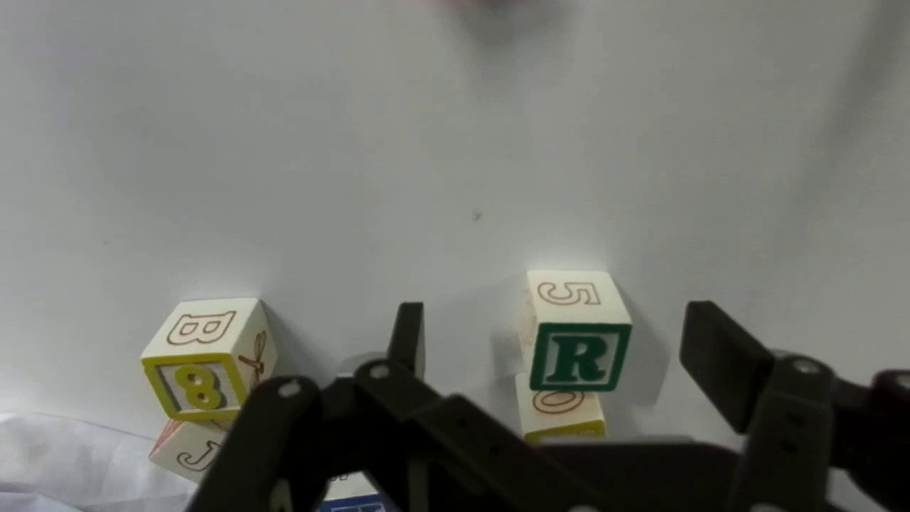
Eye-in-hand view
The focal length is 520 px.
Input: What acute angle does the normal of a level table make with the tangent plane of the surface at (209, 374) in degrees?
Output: around 87 degrees
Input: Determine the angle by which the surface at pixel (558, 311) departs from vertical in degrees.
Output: around 2 degrees
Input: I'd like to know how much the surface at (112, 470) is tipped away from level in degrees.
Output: around 66 degrees
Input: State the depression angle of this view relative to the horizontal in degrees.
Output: around 59 degrees
